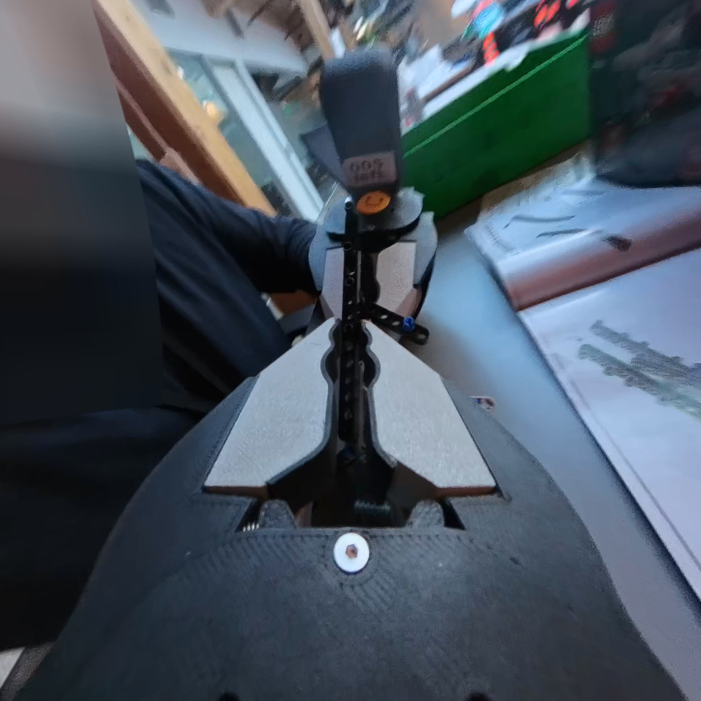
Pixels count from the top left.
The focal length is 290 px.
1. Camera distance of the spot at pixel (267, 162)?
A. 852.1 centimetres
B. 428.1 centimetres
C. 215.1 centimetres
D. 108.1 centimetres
B
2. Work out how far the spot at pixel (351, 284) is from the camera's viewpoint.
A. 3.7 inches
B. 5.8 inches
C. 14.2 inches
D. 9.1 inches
B
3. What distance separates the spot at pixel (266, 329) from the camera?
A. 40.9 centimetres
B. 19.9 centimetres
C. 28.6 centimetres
A
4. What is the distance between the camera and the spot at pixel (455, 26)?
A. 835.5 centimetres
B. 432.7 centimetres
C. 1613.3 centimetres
B
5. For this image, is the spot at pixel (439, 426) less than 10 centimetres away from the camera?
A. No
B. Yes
B
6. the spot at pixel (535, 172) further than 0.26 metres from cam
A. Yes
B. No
A
